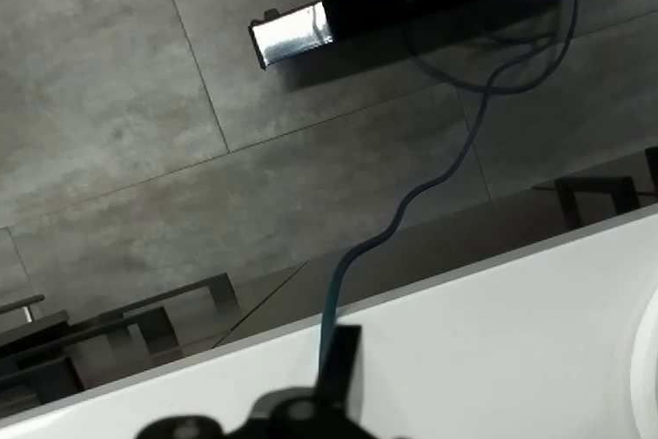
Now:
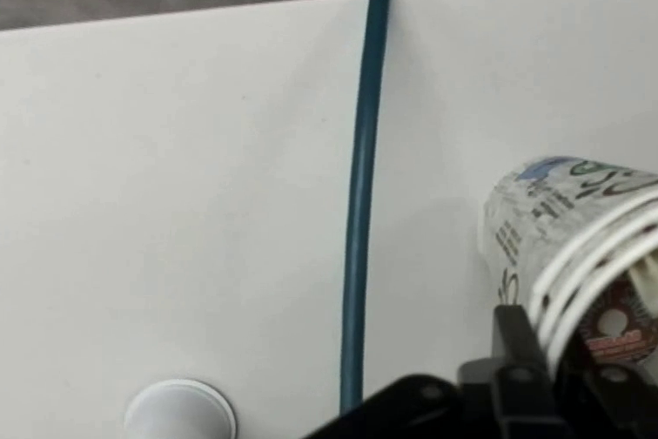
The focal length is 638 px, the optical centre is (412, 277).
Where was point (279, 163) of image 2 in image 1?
hidden
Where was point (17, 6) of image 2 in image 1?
[120, 230]
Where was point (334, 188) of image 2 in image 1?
out of view
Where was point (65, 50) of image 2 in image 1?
[152, 395]
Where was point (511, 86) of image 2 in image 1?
[427, 359]
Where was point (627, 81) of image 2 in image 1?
[507, 339]
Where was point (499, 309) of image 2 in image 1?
on the gripper
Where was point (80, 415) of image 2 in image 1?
out of view
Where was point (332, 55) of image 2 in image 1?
[308, 365]
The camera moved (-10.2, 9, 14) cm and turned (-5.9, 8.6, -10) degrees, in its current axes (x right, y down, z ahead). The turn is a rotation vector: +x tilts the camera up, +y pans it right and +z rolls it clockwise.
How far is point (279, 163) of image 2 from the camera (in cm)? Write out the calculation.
Match in image 1: hidden, so can't triangulate
Depth by eye ≈ 27.6 cm
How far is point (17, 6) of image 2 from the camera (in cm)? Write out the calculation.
Match in image 1: (120, 230)
Lens distortion: small
Without the rotation = (120, 230) rotated by (5.9, -8.6, 10) degrees = (9, 92)
Disparity in y = 92 − 6 = 86 px
Pixels from centre = 92 − 277 = -185 px
Depth = (focal length × move down − pixels from centre × move ahead) / disparity = (638 × 9 − (-185) × 14) / 86 = (5742 − (-2590)) / 86 = 8332 / 86 = 96.9 cm
